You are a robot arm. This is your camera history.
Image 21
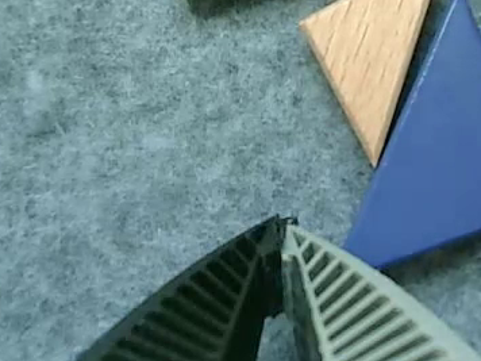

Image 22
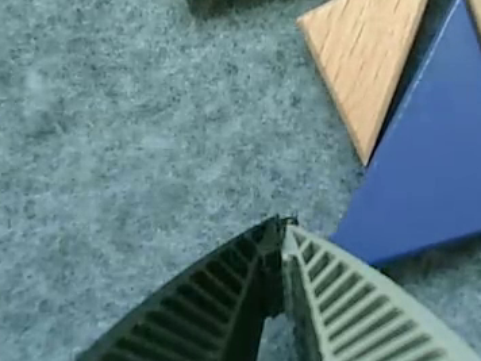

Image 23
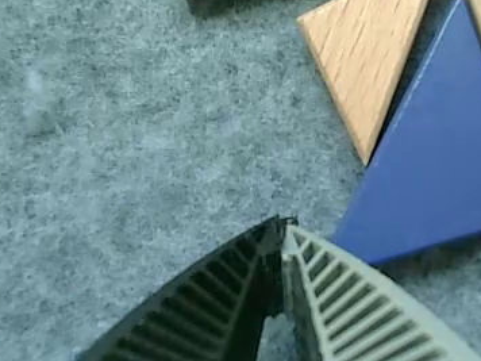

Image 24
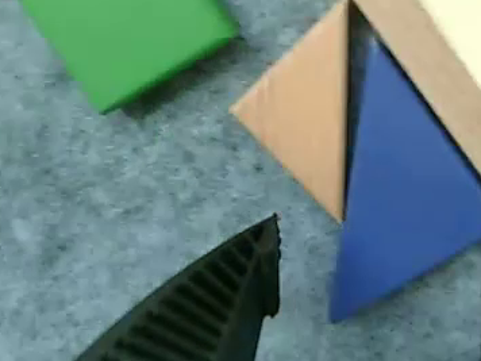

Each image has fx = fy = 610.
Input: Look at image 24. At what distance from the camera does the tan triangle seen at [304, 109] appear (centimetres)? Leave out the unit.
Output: 12.4
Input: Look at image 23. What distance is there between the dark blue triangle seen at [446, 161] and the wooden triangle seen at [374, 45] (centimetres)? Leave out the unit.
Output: 2.7
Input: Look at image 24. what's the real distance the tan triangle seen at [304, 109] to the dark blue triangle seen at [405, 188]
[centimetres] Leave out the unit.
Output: 2.7
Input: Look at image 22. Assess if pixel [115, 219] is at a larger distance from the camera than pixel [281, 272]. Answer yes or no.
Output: yes
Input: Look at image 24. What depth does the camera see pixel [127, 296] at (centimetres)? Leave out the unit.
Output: 15.9
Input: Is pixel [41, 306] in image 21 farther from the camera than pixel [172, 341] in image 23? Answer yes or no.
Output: yes
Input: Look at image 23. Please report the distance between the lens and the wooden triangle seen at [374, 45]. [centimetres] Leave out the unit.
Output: 12.1
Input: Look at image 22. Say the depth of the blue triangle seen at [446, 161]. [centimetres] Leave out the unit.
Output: 11.7
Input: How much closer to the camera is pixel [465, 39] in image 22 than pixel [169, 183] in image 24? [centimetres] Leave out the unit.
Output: 2.9
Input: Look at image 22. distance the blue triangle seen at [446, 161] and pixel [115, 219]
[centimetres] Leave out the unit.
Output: 7.4
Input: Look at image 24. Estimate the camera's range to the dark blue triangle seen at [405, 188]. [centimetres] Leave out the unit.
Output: 12.6
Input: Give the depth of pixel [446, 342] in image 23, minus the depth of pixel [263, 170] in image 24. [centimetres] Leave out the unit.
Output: -5.3
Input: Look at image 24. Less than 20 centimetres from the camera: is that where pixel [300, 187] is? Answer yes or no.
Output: yes
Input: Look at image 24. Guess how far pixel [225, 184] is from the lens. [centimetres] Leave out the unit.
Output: 14.4
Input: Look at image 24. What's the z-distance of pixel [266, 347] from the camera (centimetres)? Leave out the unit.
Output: 15.8
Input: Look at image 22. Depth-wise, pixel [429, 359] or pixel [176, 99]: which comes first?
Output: pixel [429, 359]
